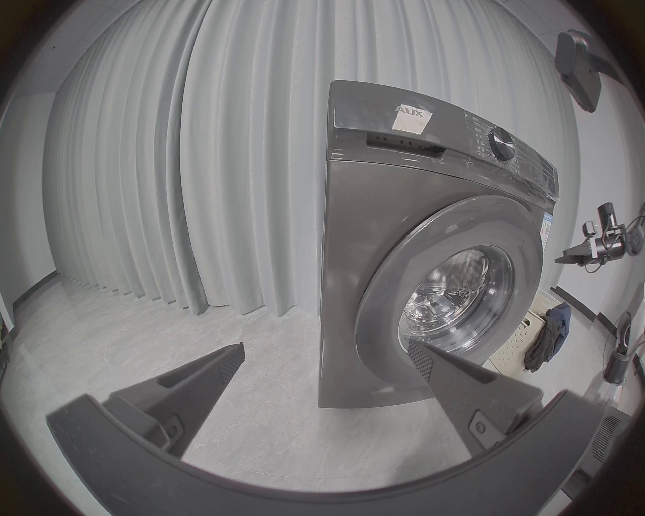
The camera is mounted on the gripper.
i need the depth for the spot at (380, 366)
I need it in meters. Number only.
0.336
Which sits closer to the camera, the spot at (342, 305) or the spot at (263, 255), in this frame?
spot at (342, 305)
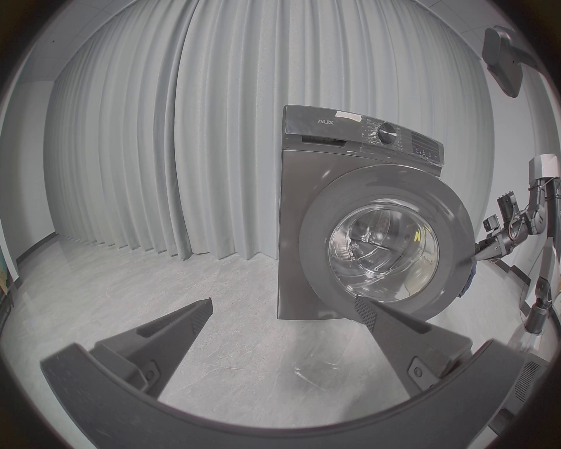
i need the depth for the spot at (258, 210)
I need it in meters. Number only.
1.017
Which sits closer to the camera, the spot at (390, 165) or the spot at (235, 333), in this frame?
spot at (390, 165)
